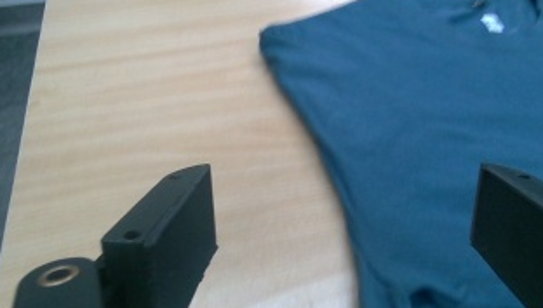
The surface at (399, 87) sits 0.264 m from the camera.
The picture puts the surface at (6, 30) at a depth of 1.377 m.
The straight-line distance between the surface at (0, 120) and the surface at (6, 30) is 0.451 m.
